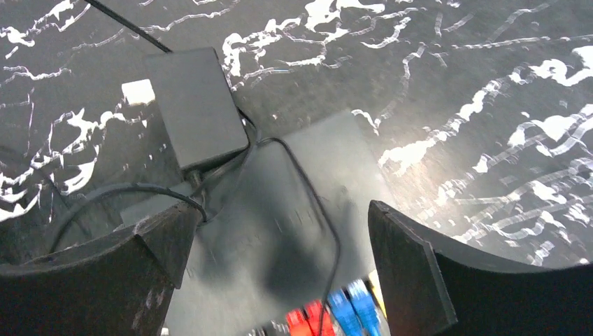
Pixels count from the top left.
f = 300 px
distance from camera to the switch at (329, 154) (centimetres)? 19.0
If I'm looking through this camera, how far away is the small block at (196, 105) (centimetres)? 17.8
Tell me how far into the scene the white prong at (137, 92) sits, measured from the camera. (Unit: centimetres) 21.8
Of point (370, 142) and point (298, 246), which one is farther from the camera? point (370, 142)
For this image, determine the depth of point (522, 246). (Unit: centimetres) 21.0
